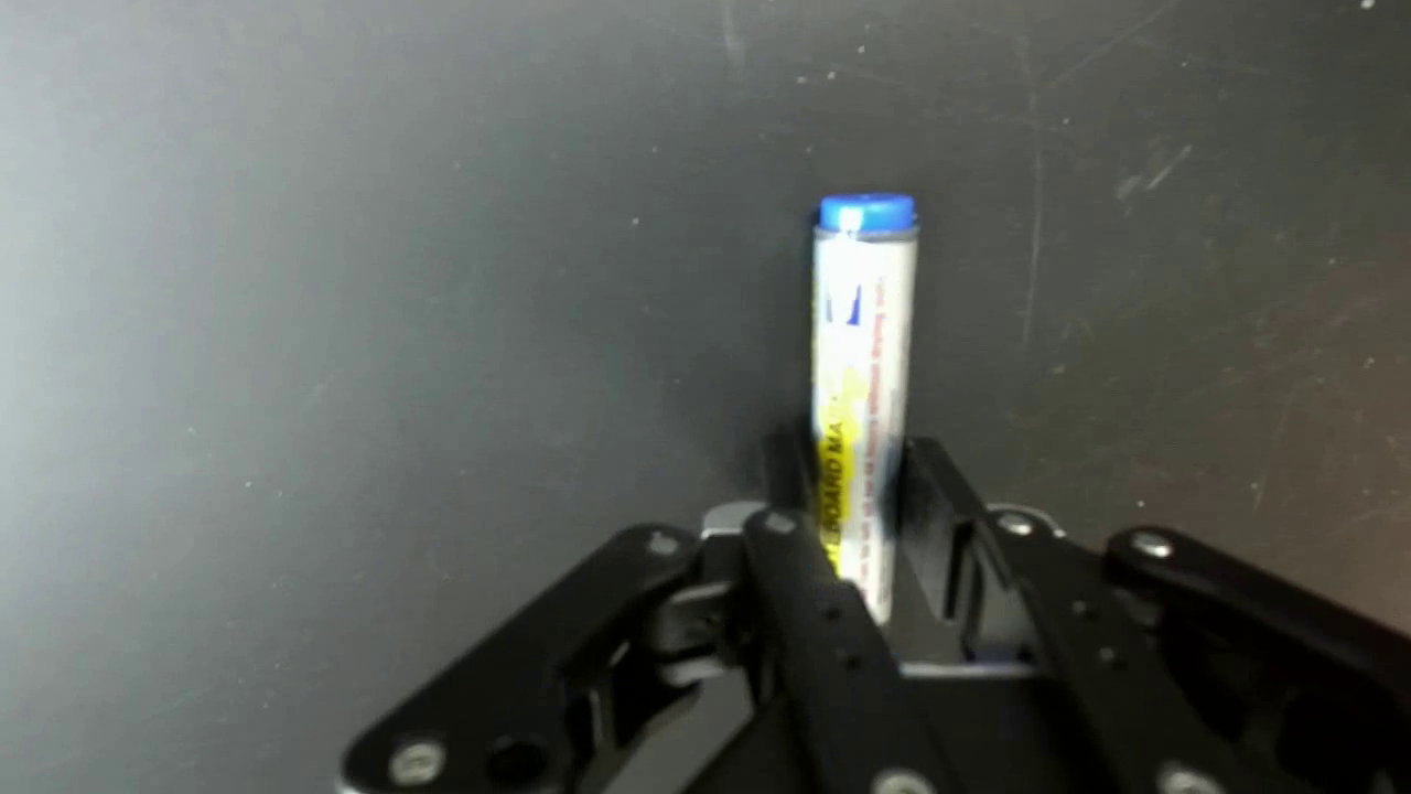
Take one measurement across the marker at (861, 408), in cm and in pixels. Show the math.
Real size ≈ 1.9 cm
Edge pixels: (810, 405), (905, 411)
Apparent size = √((905 − 810)² + (411 − 405)²) = 95 px
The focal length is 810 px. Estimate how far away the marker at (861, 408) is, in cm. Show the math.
Depth = focal length × real size ÷ apparent size = 810 × 1.9 ÷ 95 = 16.2 cm
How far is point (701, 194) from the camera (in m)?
0.156
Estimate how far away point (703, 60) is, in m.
0.147
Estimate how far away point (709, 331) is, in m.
0.166
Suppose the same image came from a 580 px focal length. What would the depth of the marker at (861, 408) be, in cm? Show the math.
Depth = focal length × real size ÷ apparent size = 580 × 1.9 ÷ 95 = 11.6 cm
